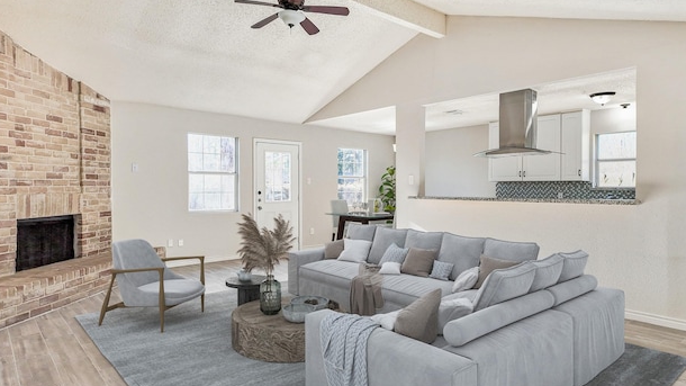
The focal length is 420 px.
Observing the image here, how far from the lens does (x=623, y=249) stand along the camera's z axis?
13.5 ft

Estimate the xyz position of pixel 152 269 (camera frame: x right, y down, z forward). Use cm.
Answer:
(-166, 66, 364)

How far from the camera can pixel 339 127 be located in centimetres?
849

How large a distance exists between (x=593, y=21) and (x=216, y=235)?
5913 mm

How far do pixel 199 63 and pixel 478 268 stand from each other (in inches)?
168

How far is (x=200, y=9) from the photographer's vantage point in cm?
445

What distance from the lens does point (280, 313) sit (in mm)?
3306

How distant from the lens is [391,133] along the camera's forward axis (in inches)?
372

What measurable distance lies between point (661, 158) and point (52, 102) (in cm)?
643

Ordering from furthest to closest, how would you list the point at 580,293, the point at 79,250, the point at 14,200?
1. the point at 79,250
2. the point at 14,200
3. the point at 580,293

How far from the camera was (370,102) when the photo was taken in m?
6.55

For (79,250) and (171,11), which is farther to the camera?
(79,250)

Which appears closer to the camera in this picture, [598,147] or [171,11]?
[171,11]

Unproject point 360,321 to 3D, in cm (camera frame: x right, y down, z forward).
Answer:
(9, 68, 224)

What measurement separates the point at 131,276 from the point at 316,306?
6.14 ft

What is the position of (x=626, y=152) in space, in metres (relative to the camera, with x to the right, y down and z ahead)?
(4.31, -0.62, 6.46)

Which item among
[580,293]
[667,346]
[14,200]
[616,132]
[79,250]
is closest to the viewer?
[580,293]

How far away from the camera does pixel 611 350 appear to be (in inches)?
117

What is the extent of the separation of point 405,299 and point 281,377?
1.23 metres

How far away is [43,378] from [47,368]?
165 mm

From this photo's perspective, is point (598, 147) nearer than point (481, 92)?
No

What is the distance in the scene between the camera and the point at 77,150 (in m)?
5.27

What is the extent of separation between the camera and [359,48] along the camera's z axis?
5.92 meters
